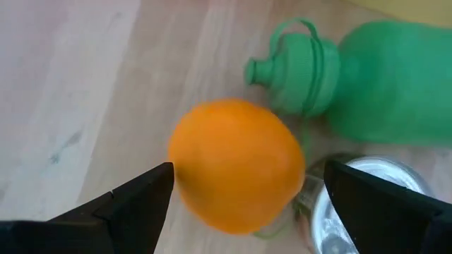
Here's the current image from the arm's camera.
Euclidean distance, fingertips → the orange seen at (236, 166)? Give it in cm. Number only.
0.7
